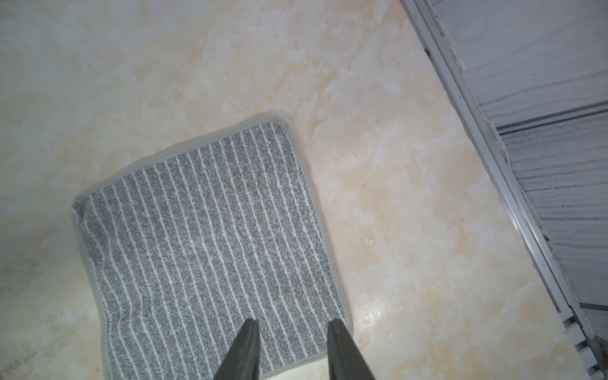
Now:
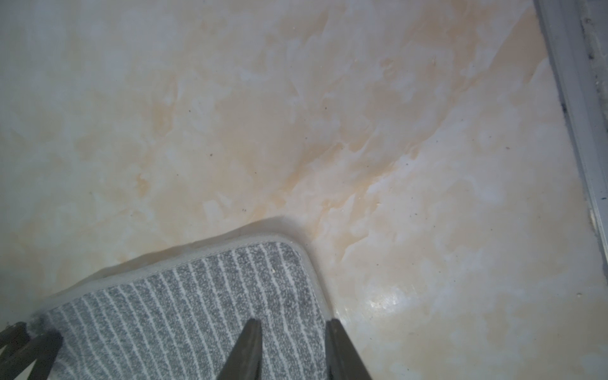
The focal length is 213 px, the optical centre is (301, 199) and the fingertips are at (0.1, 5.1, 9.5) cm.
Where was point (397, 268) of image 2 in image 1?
[348, 139]
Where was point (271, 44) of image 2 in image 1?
[264, 12]
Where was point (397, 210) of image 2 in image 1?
[343, 101]
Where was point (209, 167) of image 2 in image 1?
[225, 81]
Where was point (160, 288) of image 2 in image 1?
[186, 164]
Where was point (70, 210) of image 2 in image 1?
[121, 116]
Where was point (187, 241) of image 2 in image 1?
[207, 132]
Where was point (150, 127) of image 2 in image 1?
[187, 59]
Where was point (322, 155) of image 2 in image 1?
[296, 71]
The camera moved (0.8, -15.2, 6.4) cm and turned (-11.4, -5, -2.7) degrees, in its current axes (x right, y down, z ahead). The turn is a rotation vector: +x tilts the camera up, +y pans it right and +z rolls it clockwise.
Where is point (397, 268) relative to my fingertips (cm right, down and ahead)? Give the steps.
In image 1: (348, 139)
Lens distortion: small
Corrected for the turn = (348, 139) rotated by (11.4, 5, 2.7) degrees = (377, 91)
Parallax in y = 91 - 268 = -177 px
Pixels from centre = 91 - 199 = -108 px
Depth = (focal length * move down - pixels from centre * move ahead) / parallax = (213 * (-15.2) - (-108) * 6.4) / (-177) = (-3237.6 - (-691.2)) / (-177) = -2546.4 / (-177) = 14.4 cm
Right of the camera: about 6.5 cm
Down from the camera: about 4.4 cm
Offset = (right, down, depth) - fingertips = (6.5, 4.4, 14.4) - (0.1, 5.1, 9.5) = (6.4, -0.7, 4.9) cm
Between the fingers? no
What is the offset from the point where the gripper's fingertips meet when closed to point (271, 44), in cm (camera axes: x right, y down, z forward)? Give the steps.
In image 1: (264, 12)
Lens distortion: small, but non-square pixels can throw off triangulation
Estimated depth: about 13.6 cm
Right of the camera: about -1.9 cm
Down from the camera: about -9.2 cm
Offset = (right, down, depth) - fingertips = (-1.9, -9.2, 13.6) - (0.1, 5.1, 9.5) = (-2.0, -14.3, 4.1) cm
Between the fingers? no
